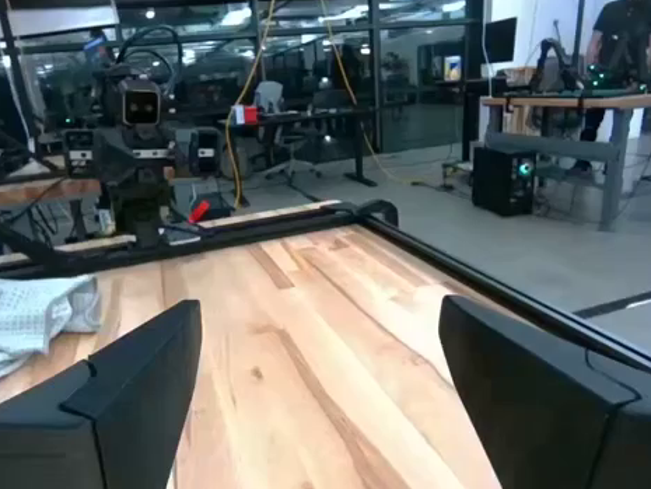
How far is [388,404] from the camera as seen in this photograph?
370 millimetres

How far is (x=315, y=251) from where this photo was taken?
715mm

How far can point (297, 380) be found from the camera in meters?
0.405

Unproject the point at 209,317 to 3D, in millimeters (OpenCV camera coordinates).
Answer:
(-137, 85, 527)

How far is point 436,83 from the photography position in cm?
475.9

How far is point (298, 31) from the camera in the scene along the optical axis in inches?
171.95

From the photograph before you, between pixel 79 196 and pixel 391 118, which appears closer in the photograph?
pixel 79 196

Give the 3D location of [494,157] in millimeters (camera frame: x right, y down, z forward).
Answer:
(1279, -661, 3588)

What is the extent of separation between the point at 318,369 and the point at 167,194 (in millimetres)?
417

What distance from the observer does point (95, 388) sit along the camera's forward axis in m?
0.062

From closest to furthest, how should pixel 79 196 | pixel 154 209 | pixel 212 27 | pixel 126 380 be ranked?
pixel 126 380 < pixel 154 209 < pixel 79 196 < pixel 212 27

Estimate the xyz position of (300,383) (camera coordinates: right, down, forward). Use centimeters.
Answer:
(-2.3, 12.2, 40.0)

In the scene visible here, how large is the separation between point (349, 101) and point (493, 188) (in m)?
1.803

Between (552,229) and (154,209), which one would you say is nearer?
(154,209)

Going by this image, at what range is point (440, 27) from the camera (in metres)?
4.582

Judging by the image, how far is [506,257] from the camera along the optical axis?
2.890 meters

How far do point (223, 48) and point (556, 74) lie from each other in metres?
2.870

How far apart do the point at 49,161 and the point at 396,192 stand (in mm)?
3346

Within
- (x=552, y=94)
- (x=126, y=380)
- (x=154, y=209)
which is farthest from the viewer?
(x=552, y=94)

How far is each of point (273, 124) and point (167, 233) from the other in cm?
375.5

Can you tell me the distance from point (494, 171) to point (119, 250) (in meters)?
3.359

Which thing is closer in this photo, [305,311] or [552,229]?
[305,311]

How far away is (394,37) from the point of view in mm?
4566
